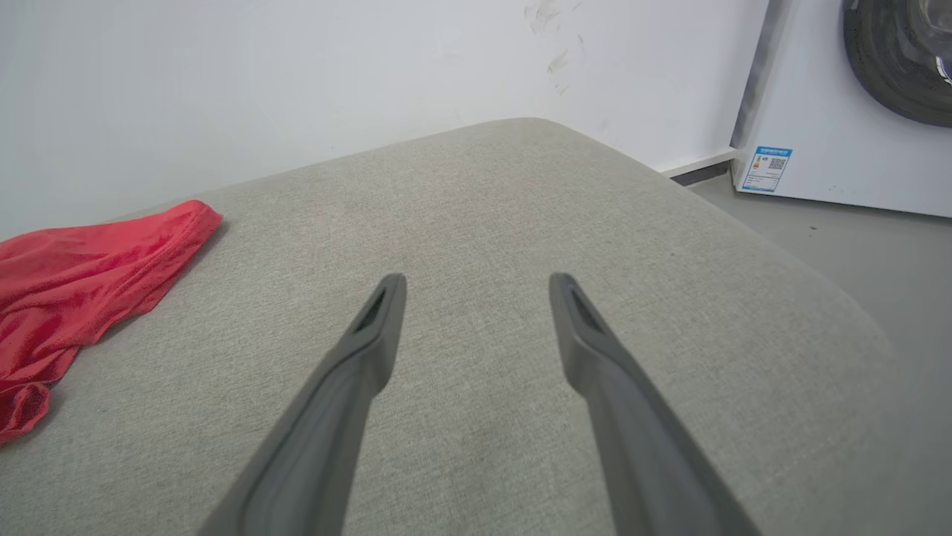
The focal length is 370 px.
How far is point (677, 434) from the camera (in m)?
0.066
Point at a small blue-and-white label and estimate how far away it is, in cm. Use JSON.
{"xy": [768, 164], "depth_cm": 78.6}
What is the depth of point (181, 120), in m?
0.537
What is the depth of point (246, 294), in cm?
25.9
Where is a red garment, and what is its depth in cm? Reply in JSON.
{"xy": [107, 284], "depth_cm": 24.8}
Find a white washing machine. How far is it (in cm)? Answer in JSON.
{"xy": [844, 121], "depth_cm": 68.3}
